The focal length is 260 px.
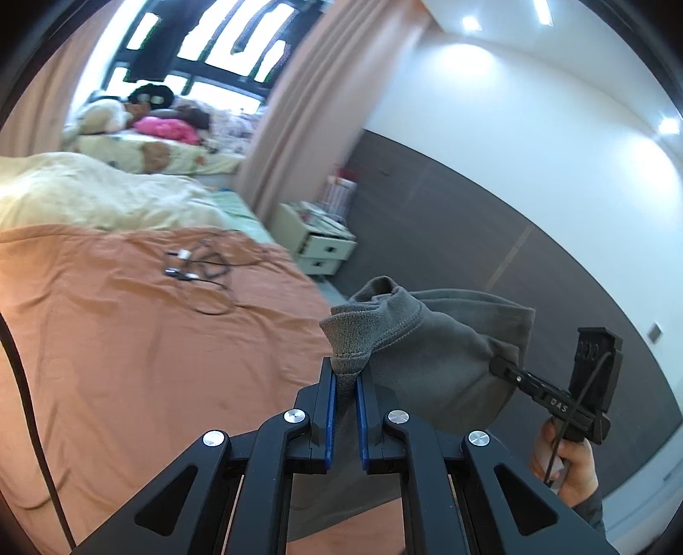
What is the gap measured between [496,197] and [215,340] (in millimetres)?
1489

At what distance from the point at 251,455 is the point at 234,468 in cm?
1.1

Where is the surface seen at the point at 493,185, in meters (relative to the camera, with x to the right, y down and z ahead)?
(0.855, -0.619, 1.215)

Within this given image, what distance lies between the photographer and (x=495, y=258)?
1.257 m

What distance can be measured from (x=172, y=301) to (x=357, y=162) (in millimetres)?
1644

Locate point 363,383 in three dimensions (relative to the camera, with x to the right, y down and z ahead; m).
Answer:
(0.009, 0.036, 0.104)

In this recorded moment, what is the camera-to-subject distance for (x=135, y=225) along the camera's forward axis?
68.0cm

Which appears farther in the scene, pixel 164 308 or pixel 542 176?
pixel 542 176

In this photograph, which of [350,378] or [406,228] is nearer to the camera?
[350,378]

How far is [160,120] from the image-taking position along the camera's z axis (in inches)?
39.88

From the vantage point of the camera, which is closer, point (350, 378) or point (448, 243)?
point (350, 378)

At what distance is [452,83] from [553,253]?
4.261 ft

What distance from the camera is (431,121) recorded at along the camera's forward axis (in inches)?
54.67

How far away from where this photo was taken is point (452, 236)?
140.7cm

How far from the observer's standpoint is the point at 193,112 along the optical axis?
1115 mm

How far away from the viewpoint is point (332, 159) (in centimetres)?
166.8

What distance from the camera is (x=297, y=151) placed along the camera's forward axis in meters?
1.480
